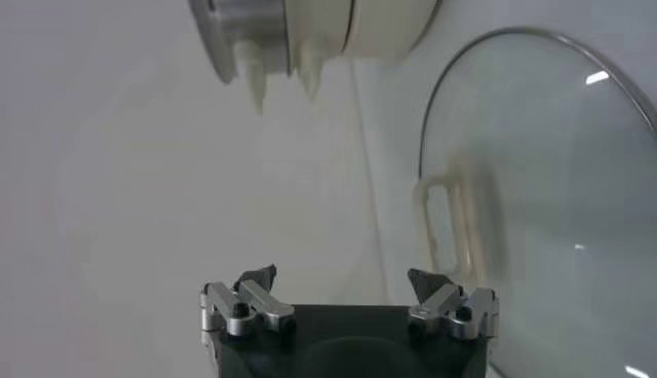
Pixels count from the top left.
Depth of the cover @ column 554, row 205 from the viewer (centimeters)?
22.8 centimeters
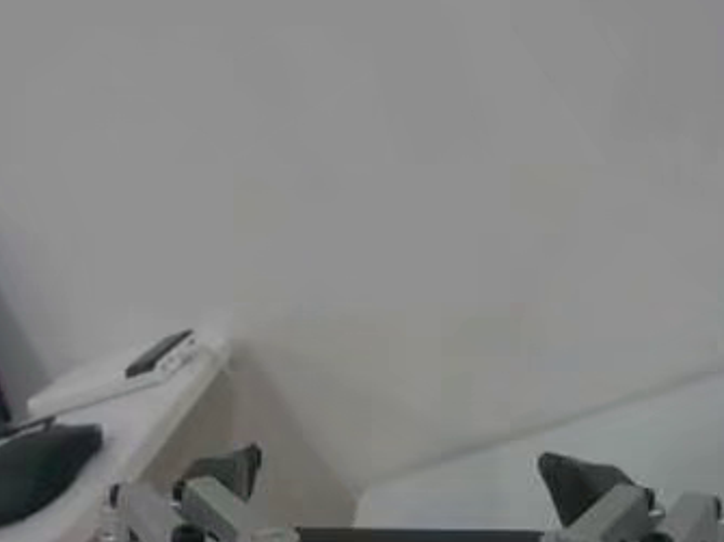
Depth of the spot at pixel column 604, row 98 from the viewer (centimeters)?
62.5 centimeters
